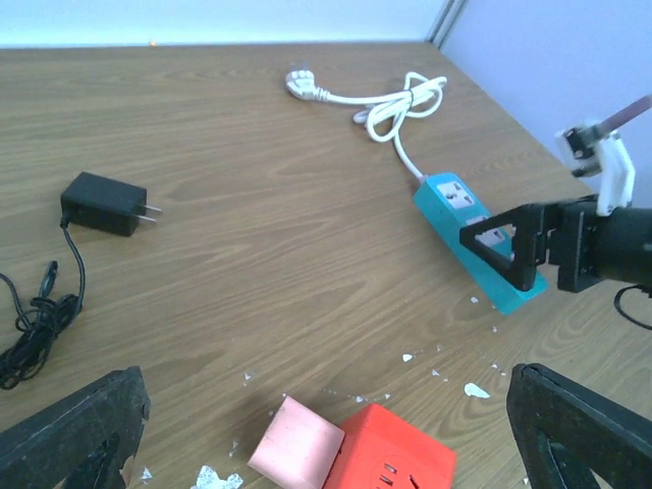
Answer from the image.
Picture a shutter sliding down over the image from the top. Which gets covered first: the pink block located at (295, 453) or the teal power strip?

The teal power strip.

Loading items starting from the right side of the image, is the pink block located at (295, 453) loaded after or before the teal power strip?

After.

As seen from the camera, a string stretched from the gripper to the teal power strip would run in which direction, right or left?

Right.

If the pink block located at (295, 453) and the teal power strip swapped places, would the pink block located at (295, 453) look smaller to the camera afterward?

Yes.

